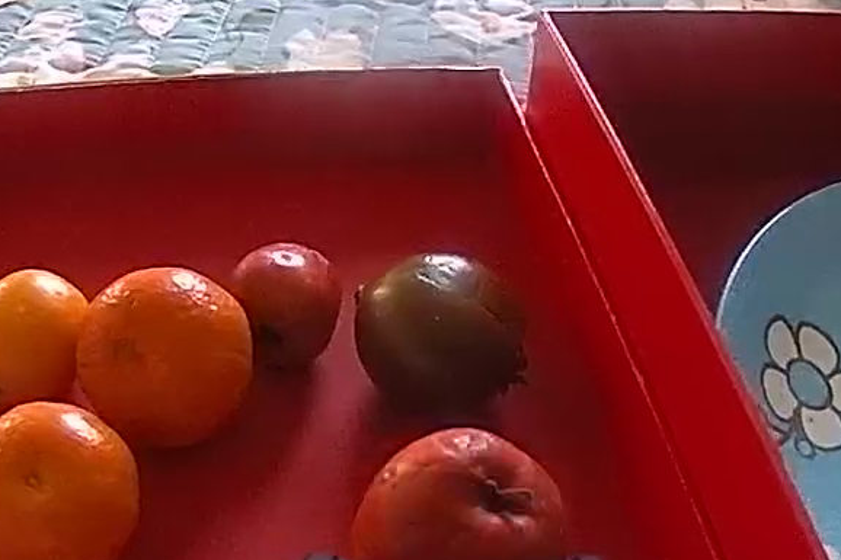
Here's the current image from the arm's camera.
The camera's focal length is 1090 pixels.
### If I tell someone standing where the camera is to look right of the small red fruit located at (459,534) to find the orange fruit located at (168,344), is that correct advice?
no

### If every pixel's x is replaced by image width minus x, does the orange fruit located at (168,344) then sit to the right or left of the small red fruit located at (459,534)?
right

